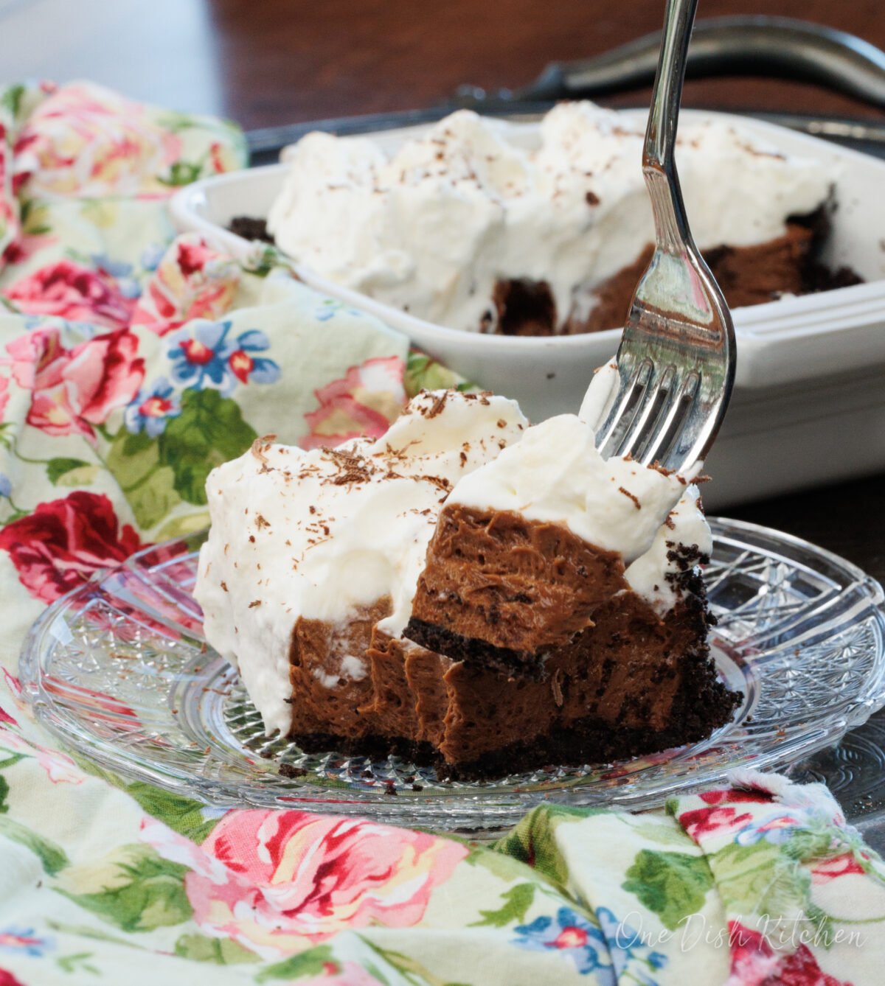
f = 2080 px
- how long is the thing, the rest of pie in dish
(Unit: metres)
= 0.156
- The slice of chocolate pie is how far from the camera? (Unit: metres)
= 0.341
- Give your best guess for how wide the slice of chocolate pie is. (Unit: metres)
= 0.088
